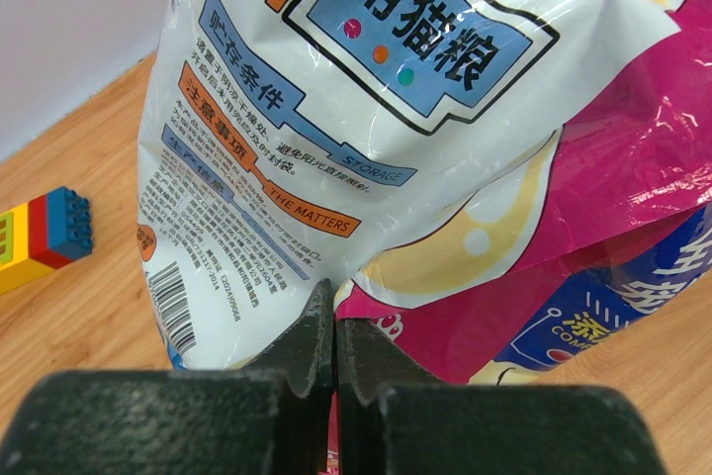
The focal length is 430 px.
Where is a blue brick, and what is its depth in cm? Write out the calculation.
Location: (68, 228)
Edges: (68, 189), (70, 258)
Size in pixels = sqrt((70 - 68)^2 + (258 - 189)^2) = 69 px
Actual size: about 6.6 cm
Depth = focal length * actual size / size in pixels = 430 * 6.6 / 69 = 41.1 cm
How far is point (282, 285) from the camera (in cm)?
14.5
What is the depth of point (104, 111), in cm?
48.2
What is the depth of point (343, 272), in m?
0.135
